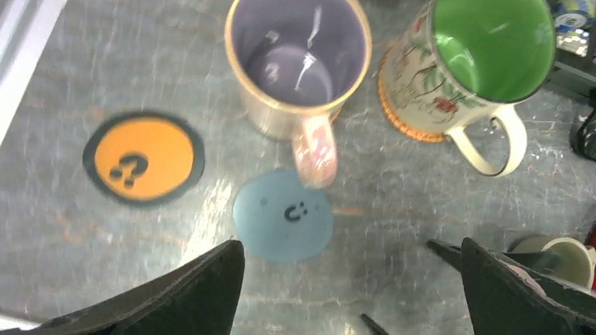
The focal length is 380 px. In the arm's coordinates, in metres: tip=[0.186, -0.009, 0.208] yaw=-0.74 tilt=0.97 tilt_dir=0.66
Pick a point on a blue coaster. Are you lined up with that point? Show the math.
Blue coaster: at (283, 215)
Going straight down, the gripper lands at: (300, 235)
Offset right in the picture ≈ -0.015 m
Offset up in the picture ≈ 0.018 m
Picture right, in the arm's axes = (cos(yaw), sin(yaw)) = (cos(-0.74), sin(-0.74)) = (0.738, -0.674)
Picture up, in the arm's axes = (-sin(yaw), cos(yaw)) = (0.674, 0.738)
Move = offset right × picture right + offset up × picture up = -0.015 × (0.738, -0.674) + 0.018 × (0.674, 0.738) = (0.001, 0.023) m
Target = tip + move = (0.186, -0.009) + (0.001, 0.023) = (0.187, 0.014) m
Distance to move = √(0.001² + 0.023²) = 0.023 m
Lined up (within 0.02 m)? 0.023 ≥ 0.02, so no
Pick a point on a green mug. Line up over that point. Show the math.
Green mug: at (482, 55)
Going straight down, the gripper lands at: (300, 235)
Offset right in the picture ≈ 0.160 m
Offset up in the picture ≈ 0.163 m
Picture right, in the arm's axes = (cos(yaw), sin(yaw)) = (cos(-0.74), sin(-0.74)) = (0.738, -0.674)
Picture up, in the arm's axes = (-sin(yaw), cos(yaw)) = (0.674, 0.738)
Move = offset right × picture right + offset up × picture up = 0.160 × (0.738, -0.674) + 0.163 × (0.674, 0.738) = (0.228, 0.012) m
Target = tip + move = (0.186, -0.009) + (0.228, 0.012) = (0.414, 0.003) m
Distance to move = √(0.228² + 0.012²) = 0.228 m
Lined up to begin with (within 0.02 m)? 0.228 ≥ 0.02, so no
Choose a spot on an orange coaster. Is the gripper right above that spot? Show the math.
Orange coaster: at (144, 156)
Going straight down, the gripper lands at: (300, 235)
Offset right in the picture ≈ -0.131 m
Offset up in the picture ≈ 0.068 m
Picture right, in the arm's axes = (cos(yaw), sin(yaw)) = (cos(-0.74), sin(-0.74)) = (0.738, -0.674)
Picture up, in the arm's axes = (-sin(yaw), cos(yaw)) = (0.674, 0.738)
Move = offset right × picture right + offset up × picture up = -0.131 × (0.738, -0.674) + 0.068 × (0.674, 0.738) = (-0.051, 0.138) m
Target = tip + move = (0.186, -0.009) + (-0.051, 0.138) = (0.135, 0.129) m
Distance to move = √((-0.051)² + 0.138²) = 0.147 m
Lined up (within 0.02 m)? 0.147 ≥ 0.02, so no
